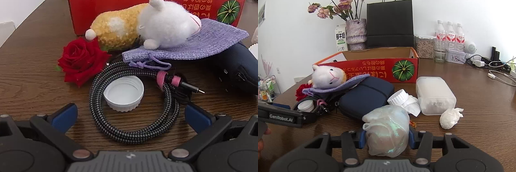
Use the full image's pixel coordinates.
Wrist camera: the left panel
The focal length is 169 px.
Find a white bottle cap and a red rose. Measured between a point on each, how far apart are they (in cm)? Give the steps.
White bottle cap: at (124, 92), depth ≈ 16.6 cm
Red rose: at (82, 61), depth ≈ 17.8 cm
Gap in the image plane ≈ 5.6 cm
Depth gap = 17.8 − 16.6 = 1.2 cm
Straight-line distance = √(gap in the image plane² + depth gap²) = √(5.6² + 1.2²) = 5.7 cm
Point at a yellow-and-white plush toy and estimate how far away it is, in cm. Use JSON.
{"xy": [148, 27], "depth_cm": 16.8}
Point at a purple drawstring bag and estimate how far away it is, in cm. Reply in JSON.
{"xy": [191, 45], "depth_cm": 17.0}
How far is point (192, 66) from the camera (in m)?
0.216
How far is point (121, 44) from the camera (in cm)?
20.8
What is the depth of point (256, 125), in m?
0.074
